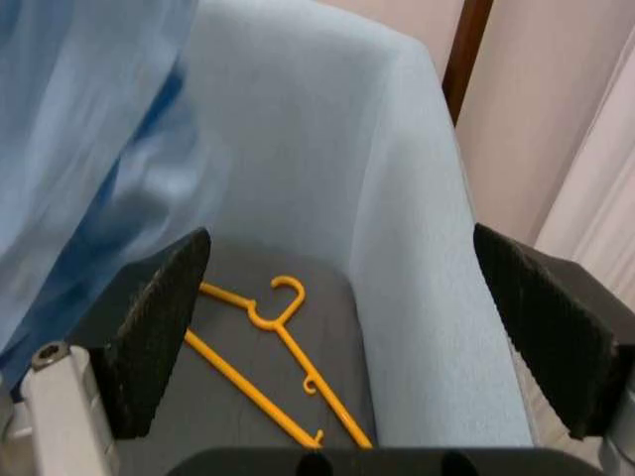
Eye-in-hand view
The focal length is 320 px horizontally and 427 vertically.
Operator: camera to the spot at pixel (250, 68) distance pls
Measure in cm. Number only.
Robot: 59.7
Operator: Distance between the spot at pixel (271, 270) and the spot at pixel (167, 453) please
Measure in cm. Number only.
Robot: 28.5
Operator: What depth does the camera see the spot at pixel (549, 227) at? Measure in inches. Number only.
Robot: 31.4
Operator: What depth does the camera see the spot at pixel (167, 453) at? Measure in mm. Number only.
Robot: 351
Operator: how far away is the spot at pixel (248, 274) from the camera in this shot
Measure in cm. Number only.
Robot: 56.9
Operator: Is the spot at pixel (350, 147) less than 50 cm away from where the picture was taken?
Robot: No.
